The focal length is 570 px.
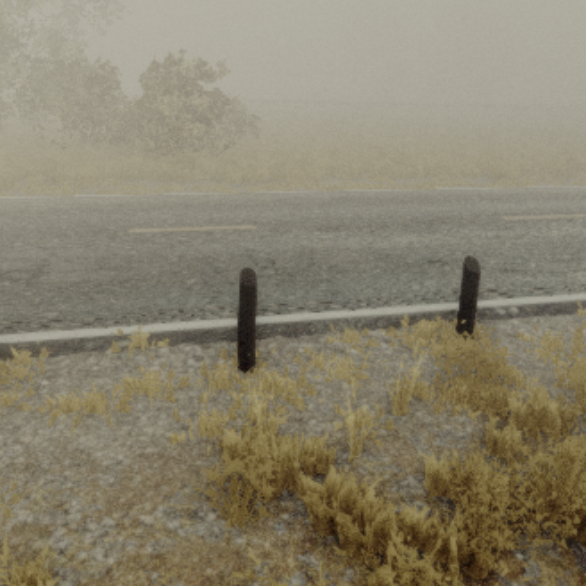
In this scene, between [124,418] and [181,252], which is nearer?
[124,418]

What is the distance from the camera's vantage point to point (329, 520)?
13.6ft

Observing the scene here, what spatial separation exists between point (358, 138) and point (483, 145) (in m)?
5.59

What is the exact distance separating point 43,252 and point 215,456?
16.8ft

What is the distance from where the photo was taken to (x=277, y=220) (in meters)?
10.8

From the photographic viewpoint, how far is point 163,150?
18077 millimetres

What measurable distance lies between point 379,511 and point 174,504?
56.8 inches

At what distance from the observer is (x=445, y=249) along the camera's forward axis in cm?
967

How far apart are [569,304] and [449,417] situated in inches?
137

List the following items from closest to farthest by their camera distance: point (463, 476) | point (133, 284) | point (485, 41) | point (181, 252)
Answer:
1. point (463, 476)
2. point (133, 284)
3. point (181, 252)
4. point (485, 41)

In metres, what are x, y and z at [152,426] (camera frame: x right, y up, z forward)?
(-1.23, -1.12, 5.15)

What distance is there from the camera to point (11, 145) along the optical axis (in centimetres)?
1969

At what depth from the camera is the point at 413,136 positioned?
1042 inches

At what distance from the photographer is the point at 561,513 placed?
14.5 ft

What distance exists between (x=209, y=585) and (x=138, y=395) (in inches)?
84.8

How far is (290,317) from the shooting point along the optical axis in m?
7.04

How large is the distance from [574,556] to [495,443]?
0.98 meters

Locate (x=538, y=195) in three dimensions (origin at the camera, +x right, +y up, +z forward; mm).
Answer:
(6098, 2525, 14510)

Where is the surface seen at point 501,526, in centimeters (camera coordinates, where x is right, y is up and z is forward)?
(134, -147, 413)

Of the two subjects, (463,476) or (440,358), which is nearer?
(463,476)

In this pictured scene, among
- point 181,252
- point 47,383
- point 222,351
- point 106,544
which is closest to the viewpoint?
point 106,544

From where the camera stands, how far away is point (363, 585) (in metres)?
3.90

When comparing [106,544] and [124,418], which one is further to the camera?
[124,418]
